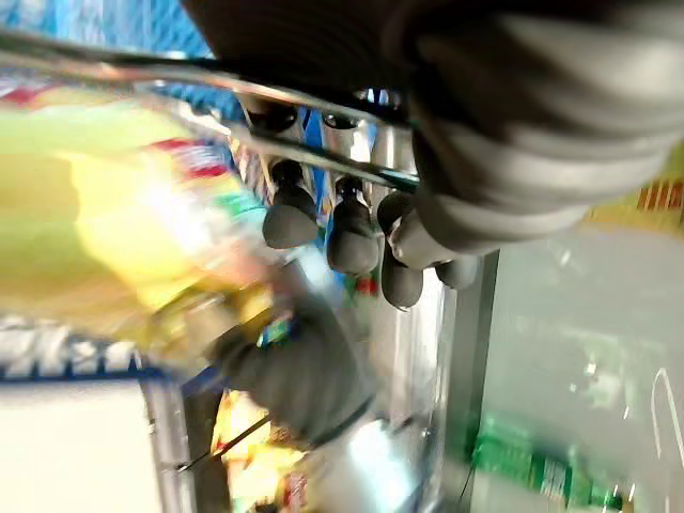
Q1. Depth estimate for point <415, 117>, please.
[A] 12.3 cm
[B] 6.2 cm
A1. B

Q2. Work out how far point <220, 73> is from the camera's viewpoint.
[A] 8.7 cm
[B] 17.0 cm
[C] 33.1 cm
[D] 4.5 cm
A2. A

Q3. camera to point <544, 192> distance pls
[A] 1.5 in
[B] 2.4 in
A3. B

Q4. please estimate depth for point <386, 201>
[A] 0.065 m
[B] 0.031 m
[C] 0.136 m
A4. C

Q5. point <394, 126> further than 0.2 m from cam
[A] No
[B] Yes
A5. A

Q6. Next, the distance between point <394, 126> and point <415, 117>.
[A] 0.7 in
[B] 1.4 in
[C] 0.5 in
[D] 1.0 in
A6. B

